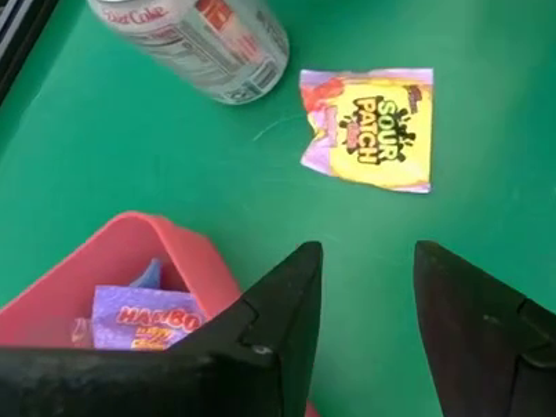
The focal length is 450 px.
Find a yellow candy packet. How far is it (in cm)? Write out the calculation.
Position in the image: (369, 108)
Edge pixels: (313, 131), (431, 131)
Size in the image = 431 - 313 = 118 px
Actual size ~ 6.7 cm
Depth = focal length * actual size / size in the image = 450 * 6.7 / 118 = 25.6 cm
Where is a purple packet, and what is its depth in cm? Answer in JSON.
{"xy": [145, 319], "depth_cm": 24.7}
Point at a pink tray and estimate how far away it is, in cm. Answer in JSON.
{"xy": [138, 238], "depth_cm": 24.2}
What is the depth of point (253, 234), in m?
0.277
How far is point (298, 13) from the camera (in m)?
0.287
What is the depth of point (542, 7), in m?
0.252
